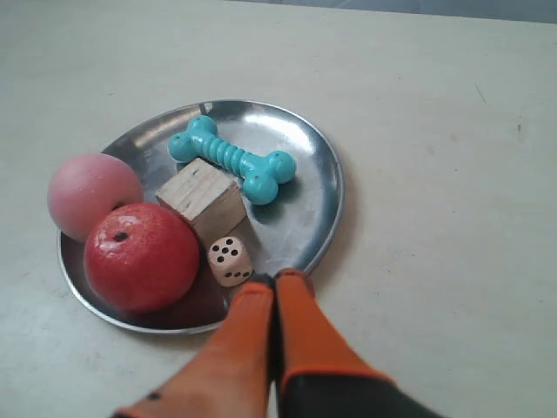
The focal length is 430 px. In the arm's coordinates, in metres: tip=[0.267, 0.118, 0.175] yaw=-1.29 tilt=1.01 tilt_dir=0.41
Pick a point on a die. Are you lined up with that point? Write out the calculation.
Die: at (229, 259)
Spot straight below the gripper: below the picture
Error right in the picture: about -0.066 m
Error up in the picture: about 0.107 m
Picture right, in the arm's axes = (cos(yaw), sin(yaw)) = (cos(-1.29), sin(-1.29)) = (0.277, -0.961)
Picture up, in the arm's axes = (-sin(yaw), cos(yaw)) = (0.961, 0.277)
Move = error right * picture right + error up * picture up = -0.066 * (0.277, -0.961) + 0.107 * (0.961, 0.277) = (0.085, 0.093) m
New position = tip + move = (0.267, 0.118) + (0.085, 0.093) = (0.352, 0.211) m
Distance to move = sqrt(0.085^2 + 0.093^2) = 0.126 m
Lined up (within 0.02 m)? 0.126 >= 0.02, so no
